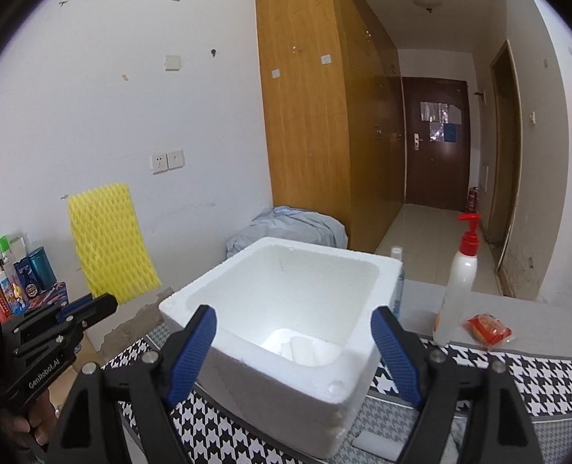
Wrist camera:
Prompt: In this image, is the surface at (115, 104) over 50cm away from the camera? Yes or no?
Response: Yes

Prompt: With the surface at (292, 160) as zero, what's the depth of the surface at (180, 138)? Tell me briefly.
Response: -46.3cm, approximately.

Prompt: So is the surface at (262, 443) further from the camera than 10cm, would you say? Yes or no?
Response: Yes

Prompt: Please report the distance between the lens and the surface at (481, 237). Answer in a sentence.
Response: The surface at (481, 237) sits about 210.3cm away.

